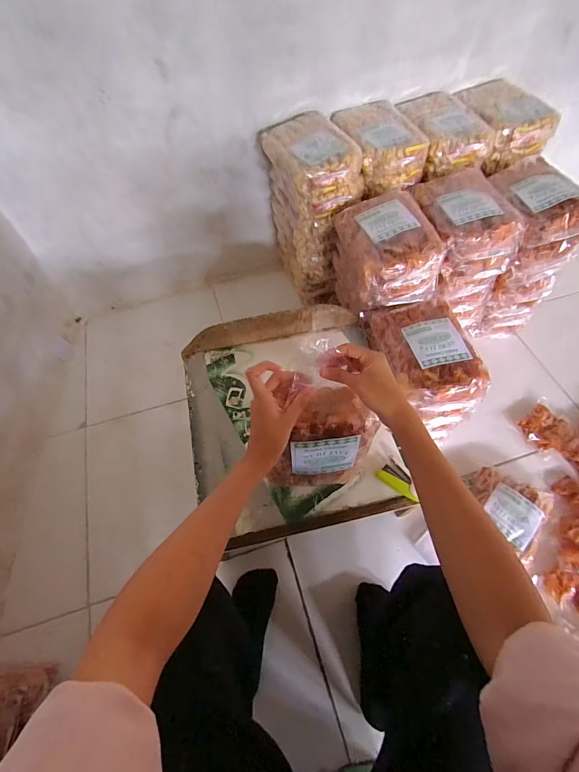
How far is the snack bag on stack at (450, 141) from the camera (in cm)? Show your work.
Opposite edges: (433, 92), (462, 170)
Actual size: about 20.0 cm
Apparent size = sqrt((462 - 433)^2 + (170 - 92)^2) = 83 px
Focal length: about 350 px
Depth = focal length * actual size / apparent size = 350 * 20.0 / 83 = 84.3 cm
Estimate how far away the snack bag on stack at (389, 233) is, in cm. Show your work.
Opposite edges: (337, 244), (444, 244)
Actual size: about 21.7 cm
Apparent size = 444 - 337 = 107 px
Depth = focal length * actual size / apparent size = 350 * 21.7 / 107 = 71.0 cm
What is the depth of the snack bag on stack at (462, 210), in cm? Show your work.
Opposite edges: (458, 171), (511, 258)
Actual size: about 20.9 cm
Apparent size = sqrt((511 - 458)^2 + (258 - 171)^2) = 102 px
Depth = focal length * actual size / apparent size = 350 * 20.9 / 102 = 71.7 cm
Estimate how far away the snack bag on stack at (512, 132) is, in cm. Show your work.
Opposite edges: (455, 94), (560, 119)
Actual size: about 26.9 cm
Apparent size = sqrt((560 - 455)^2 + (119 - 94)^2) = 108 px
Depth = focal length * actual size / apparent size = 350 * 26.9 / 108 = 87.2 cm
